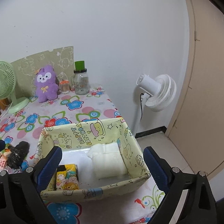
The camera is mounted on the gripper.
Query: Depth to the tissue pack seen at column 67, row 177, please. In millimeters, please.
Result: Depth: 178 millimeters.
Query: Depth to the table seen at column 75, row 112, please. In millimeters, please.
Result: Depth: 435 millimeters.
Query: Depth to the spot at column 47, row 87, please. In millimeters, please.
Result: Depth: 493 millimeters.
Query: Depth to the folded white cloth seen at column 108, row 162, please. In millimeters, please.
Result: Depth: 219 millimeters.
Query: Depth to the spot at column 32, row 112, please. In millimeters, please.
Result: Depth: 426 millimeters.
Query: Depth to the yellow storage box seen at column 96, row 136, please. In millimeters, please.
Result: Depth: 255 millimeters.
